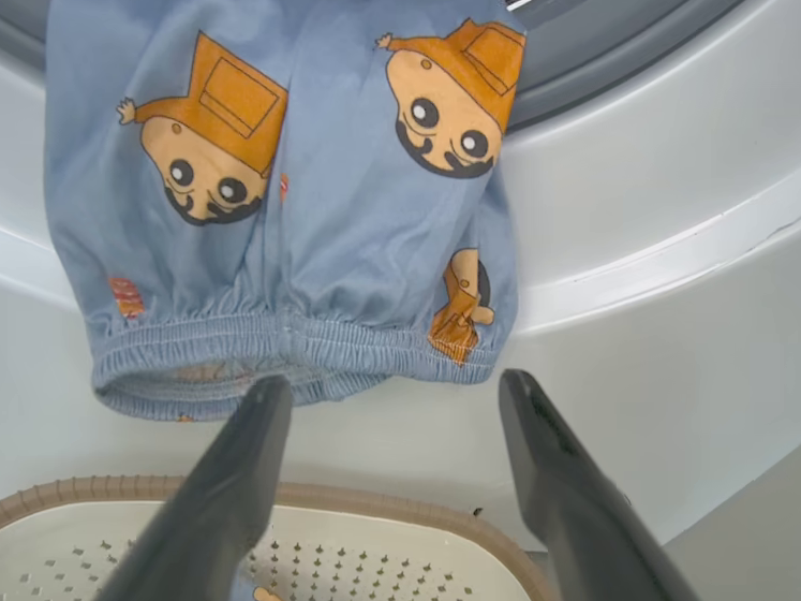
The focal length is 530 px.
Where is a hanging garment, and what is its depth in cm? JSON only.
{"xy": [324, 234], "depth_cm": 15.5}
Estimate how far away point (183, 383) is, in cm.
18.7
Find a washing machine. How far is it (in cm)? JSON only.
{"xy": [690, 191], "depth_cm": 18.7}
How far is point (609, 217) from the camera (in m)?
0.196
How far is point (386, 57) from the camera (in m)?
0.153
